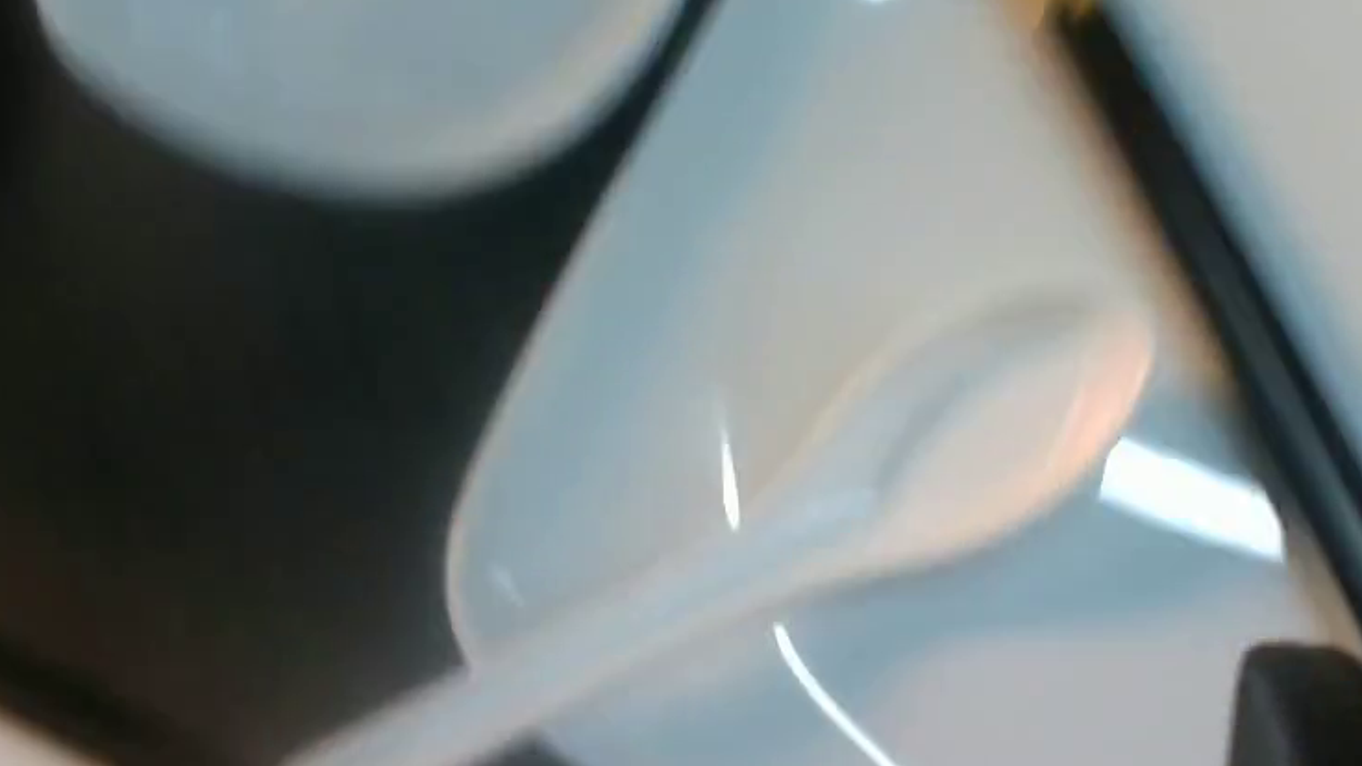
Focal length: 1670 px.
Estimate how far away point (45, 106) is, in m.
0.340
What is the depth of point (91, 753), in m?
0.308
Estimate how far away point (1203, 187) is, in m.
0.316
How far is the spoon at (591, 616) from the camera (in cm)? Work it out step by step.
Actual size: about 17.6 cm
Edges: (285, 763), (1151, 349)
Apparent size = sqrt((1151 - 285)^2 + (763 - 349)^2) = 960 px
Depth = focal length * actual size / apparent size = 1670 * 17.6 / 960 = 30.6 cm
